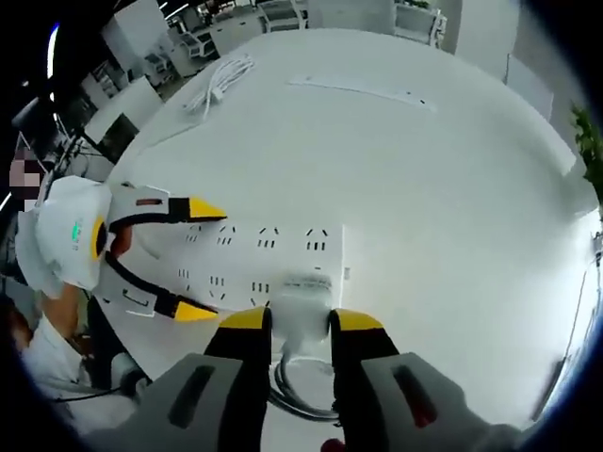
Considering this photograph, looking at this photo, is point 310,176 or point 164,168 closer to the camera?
point 310,176

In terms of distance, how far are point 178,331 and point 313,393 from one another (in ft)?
0.57

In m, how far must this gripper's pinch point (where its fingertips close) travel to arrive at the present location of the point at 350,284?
0.07

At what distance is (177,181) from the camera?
28.0 centimetres

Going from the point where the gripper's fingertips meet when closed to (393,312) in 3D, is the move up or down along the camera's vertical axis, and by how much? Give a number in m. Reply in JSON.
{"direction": "down", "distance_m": 0.029}

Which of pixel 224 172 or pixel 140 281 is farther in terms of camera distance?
pixel 224 172

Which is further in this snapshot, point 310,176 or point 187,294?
point 310,176

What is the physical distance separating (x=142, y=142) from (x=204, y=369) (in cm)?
58.5

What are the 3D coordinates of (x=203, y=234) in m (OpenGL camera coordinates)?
(-0.107, -0.009, -0.200)

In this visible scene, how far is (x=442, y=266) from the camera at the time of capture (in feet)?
0.57

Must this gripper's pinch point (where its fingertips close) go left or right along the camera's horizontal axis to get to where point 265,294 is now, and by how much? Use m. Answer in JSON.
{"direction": "left", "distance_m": 0.043}

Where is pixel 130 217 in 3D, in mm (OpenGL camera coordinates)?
(-155, 8, -131)

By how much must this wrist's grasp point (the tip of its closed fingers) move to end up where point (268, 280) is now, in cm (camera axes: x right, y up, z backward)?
(-3.9, 0.8, -3.9)

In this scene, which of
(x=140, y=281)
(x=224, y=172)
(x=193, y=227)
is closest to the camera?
(x=140, y=281)

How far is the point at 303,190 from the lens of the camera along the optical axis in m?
0.23

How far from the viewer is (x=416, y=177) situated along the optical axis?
0.21 metres

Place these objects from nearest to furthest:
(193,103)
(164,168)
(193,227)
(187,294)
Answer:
(187,294) < (193,227) < (164,168) < (193,103)

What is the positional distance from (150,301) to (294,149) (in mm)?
254

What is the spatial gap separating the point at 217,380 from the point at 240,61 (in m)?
0.59

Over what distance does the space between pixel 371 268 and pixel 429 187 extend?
128mm

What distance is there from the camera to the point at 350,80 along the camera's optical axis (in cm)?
31.6

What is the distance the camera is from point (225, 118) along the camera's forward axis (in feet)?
1.06

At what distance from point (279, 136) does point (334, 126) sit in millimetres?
82

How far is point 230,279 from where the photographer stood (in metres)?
0.18

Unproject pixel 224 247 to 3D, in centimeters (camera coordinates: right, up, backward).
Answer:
(-7.7, -2.1, -18.9)

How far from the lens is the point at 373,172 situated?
227 millimetres

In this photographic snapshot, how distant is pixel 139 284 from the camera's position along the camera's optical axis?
14.2 centimetres
